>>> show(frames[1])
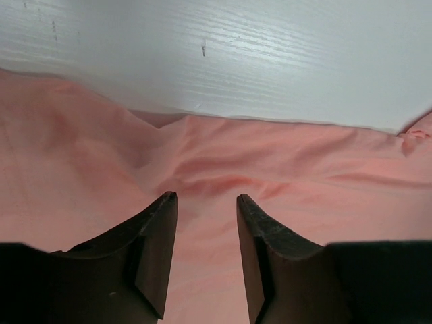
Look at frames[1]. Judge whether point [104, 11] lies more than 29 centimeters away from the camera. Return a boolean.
false
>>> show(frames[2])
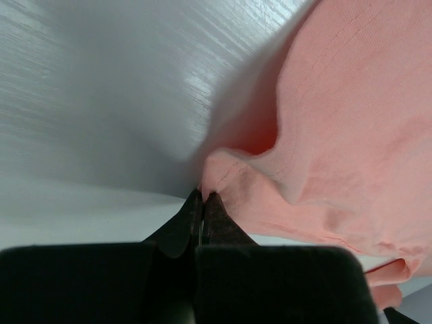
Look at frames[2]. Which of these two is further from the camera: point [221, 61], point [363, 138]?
point [363, 138]
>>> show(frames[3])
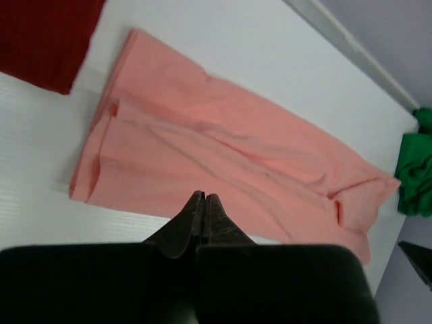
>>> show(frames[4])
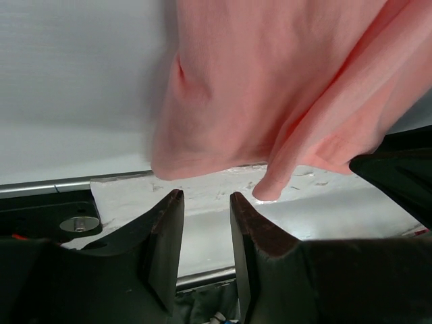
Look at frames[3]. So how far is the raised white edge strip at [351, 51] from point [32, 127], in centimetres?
47.9 centimeters
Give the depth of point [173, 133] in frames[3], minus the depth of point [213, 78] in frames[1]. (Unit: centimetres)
13.1 centimeters
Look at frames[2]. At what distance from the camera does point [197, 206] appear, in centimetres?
11.5 centimeters
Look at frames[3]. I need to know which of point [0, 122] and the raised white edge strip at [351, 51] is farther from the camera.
the raised white edge strip at [351, 51]
